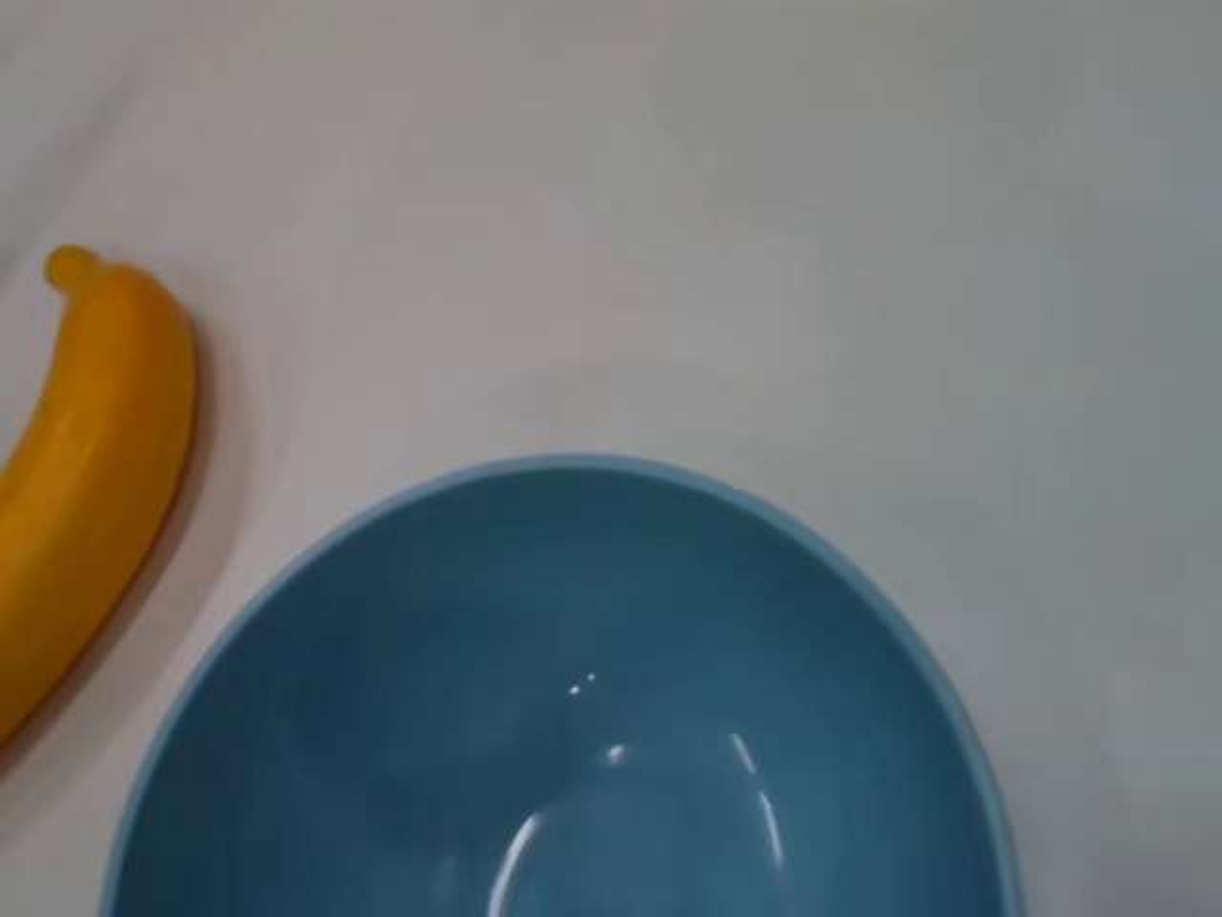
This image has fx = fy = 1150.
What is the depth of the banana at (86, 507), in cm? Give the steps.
True span: about 12.1 cm
Edge pixels: (45, 702), (138, 267)
Span in pixels = sqrt((138 - 45)^2 + (702 - 267)^2) = 445 px
Distance = focal length * true span / span in pixels = 1150 * 12.1 / 445 = 31.3 cm
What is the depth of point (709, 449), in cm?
27.8
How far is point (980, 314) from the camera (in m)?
0.270
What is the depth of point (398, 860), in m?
0.235
